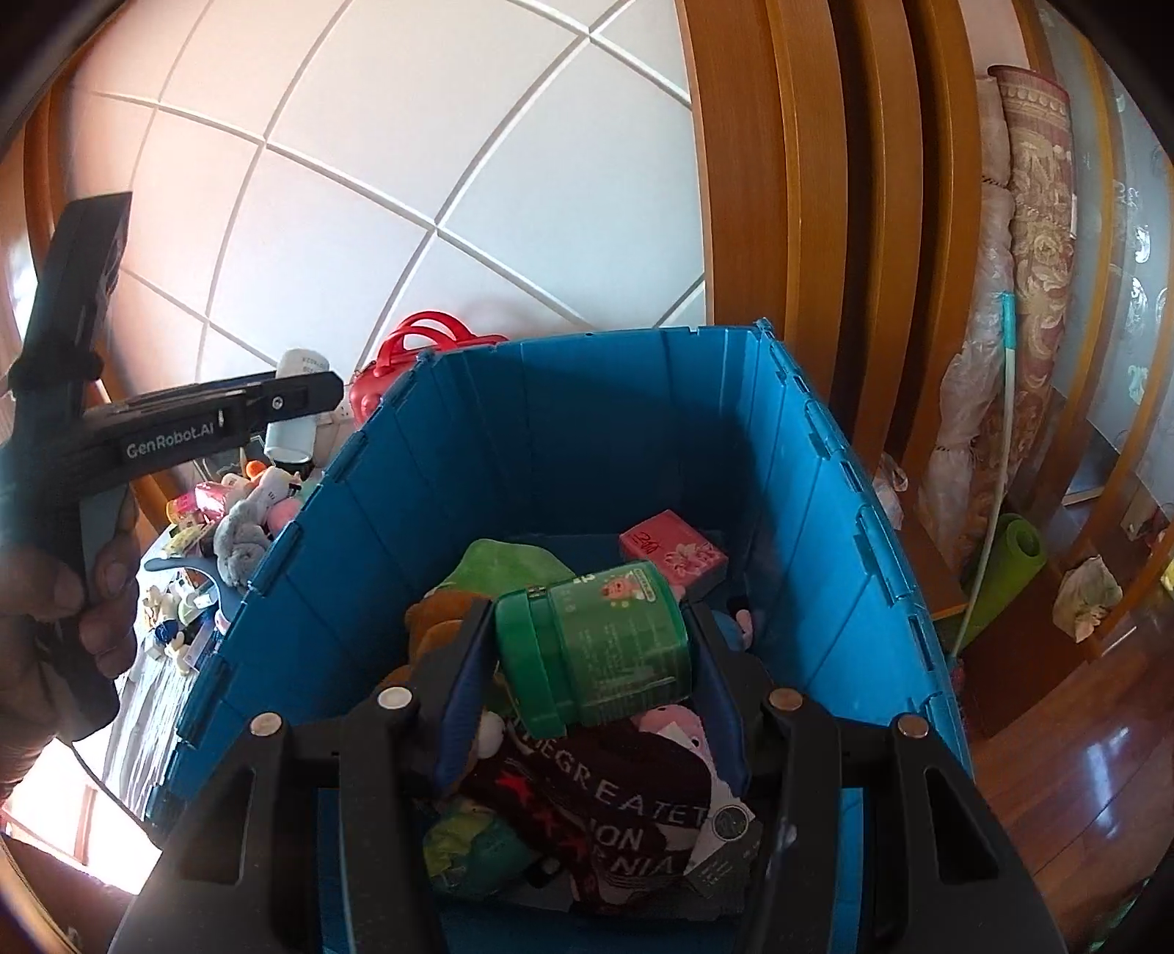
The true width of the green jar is 4.4 cm.
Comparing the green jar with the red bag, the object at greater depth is the red bag.
